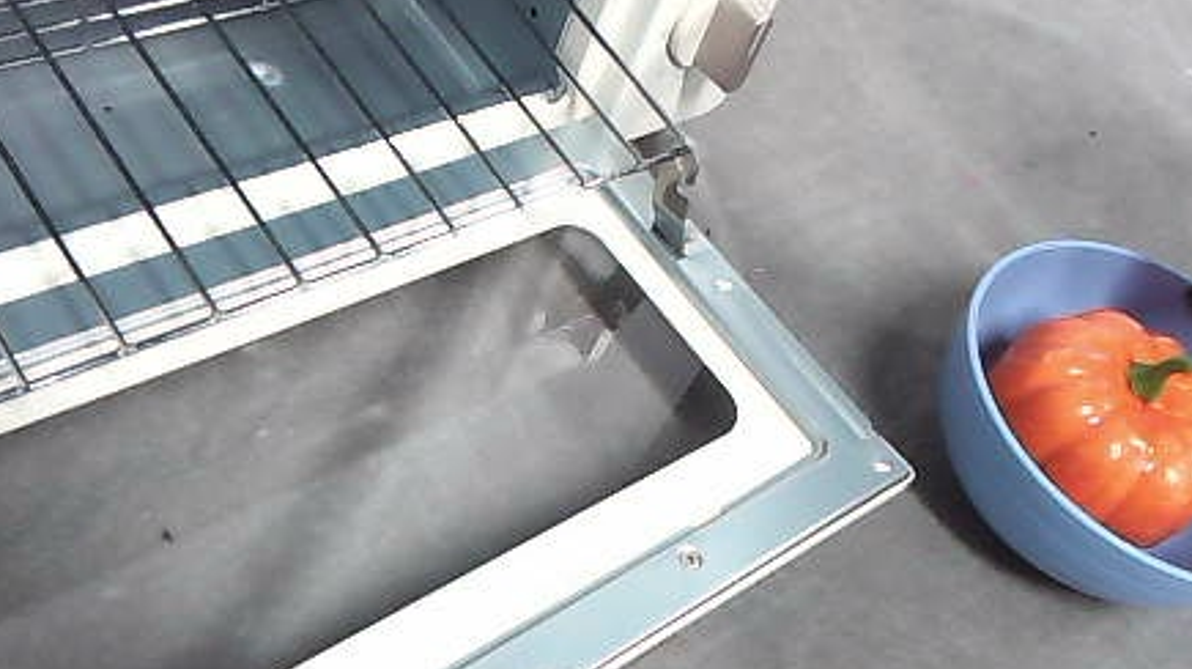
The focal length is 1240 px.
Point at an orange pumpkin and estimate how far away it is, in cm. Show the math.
Location: (1105, 401)
Opposite edges: (1054, 481), (1184, 351)
Span in the image = sqrt((1184 - 1054)**2 + (481 - 351)**2) = 184 px
True span ~ 6.0 cm
Distance from the camera = focal length * true span / span in the image = 1240 * 6.0 / 184 = 40.4 cm
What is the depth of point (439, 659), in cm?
30.4
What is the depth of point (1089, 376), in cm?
40.3
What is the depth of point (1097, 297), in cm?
45.5
